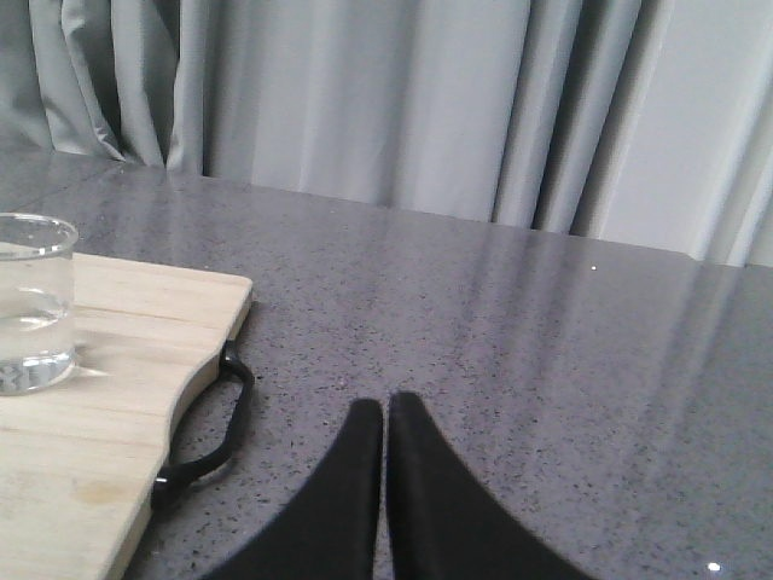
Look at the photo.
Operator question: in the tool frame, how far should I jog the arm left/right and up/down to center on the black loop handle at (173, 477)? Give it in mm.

left: 77 mm, then down: 70 mm

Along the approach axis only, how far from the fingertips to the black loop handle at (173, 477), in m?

~0.076 m

